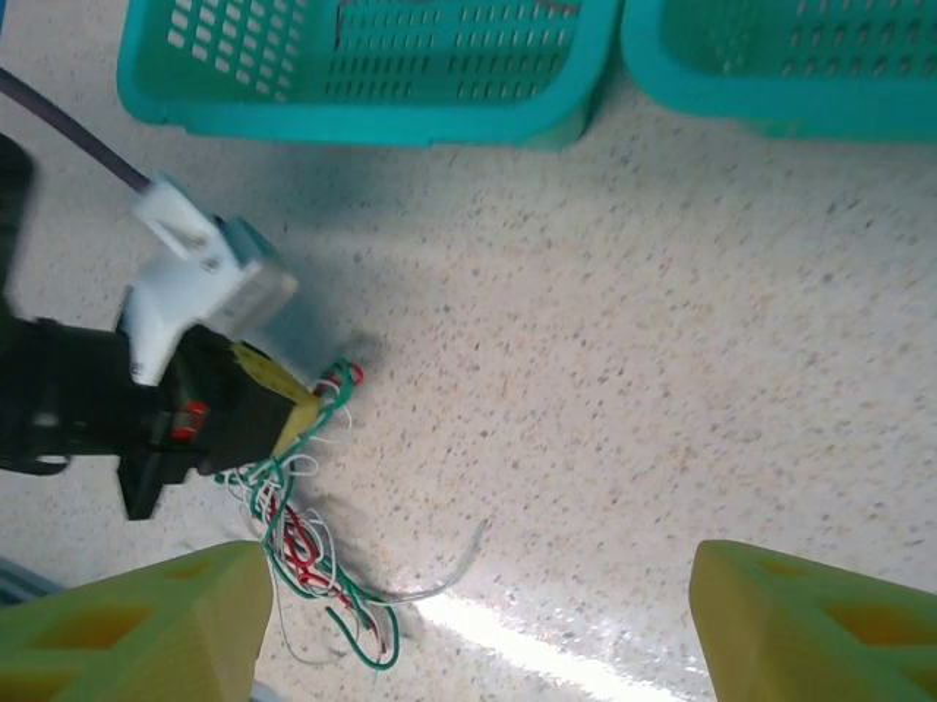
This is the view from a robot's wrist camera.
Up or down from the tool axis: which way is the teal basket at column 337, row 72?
up
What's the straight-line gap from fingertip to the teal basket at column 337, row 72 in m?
~0.362 m
